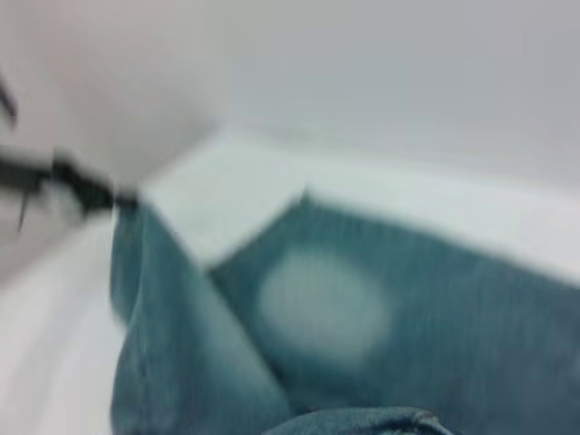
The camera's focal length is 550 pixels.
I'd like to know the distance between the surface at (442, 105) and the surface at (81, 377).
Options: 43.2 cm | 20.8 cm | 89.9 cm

43.2 cm

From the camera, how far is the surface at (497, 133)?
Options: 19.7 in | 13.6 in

19.7 in

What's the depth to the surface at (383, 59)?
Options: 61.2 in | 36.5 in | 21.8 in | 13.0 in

21.8 in

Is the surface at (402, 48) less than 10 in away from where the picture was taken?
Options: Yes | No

No

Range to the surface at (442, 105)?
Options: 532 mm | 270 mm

532 mm

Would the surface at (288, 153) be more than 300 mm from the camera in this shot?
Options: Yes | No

Yes

